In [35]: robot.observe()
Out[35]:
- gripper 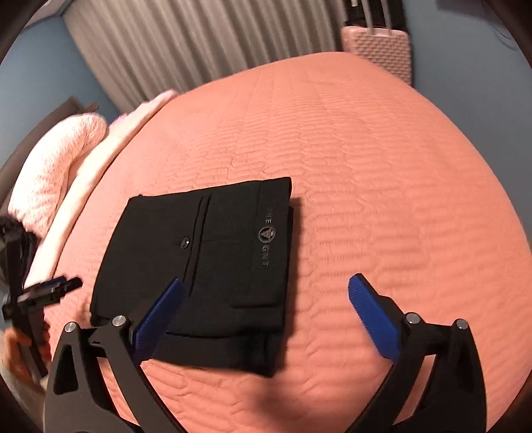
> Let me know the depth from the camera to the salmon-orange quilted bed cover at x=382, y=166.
approximately 27.2 centimetres
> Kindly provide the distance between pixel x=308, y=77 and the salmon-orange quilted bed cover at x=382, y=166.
approximately 50.2 centimetres
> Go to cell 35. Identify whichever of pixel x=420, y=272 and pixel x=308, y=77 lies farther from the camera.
pixel x=308, y=77
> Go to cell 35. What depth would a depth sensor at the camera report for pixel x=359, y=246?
approximately 21.8 centimetres
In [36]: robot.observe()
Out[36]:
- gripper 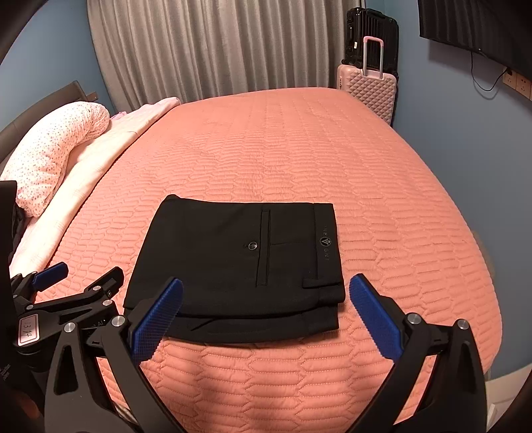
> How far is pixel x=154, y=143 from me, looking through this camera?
approximately 72.6 centimetres
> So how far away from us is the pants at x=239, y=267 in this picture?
approximately 28.8 centimetres
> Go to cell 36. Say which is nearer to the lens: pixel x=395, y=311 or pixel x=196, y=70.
pixel x=395, y=311
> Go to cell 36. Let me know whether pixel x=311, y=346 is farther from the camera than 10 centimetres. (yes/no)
yes
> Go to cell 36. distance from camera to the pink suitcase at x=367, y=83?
approximately 112.3 centimetres
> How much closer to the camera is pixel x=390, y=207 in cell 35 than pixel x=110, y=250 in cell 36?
11.8 centimetres
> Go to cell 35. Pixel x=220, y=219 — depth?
approximately 26.0 centimetres
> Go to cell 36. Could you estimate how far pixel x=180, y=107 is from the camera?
approximately 114.0 centimetres
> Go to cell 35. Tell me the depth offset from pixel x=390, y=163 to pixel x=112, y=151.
approximately 45.1 centimetres
